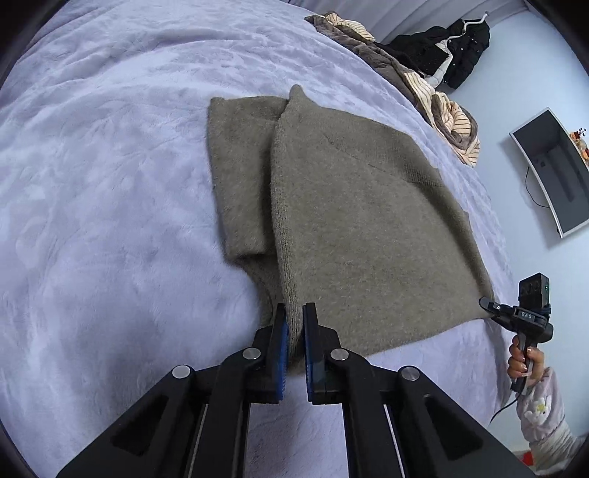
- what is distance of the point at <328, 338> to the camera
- 9.0 centimeters
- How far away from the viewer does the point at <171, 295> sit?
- 11.8 centimeters
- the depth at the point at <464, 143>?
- 52.5 centimeters
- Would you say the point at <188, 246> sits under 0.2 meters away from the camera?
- yes
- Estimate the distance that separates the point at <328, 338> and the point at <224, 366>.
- 4.4 centimeters
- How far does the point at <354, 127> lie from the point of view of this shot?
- 24.9 centimeters
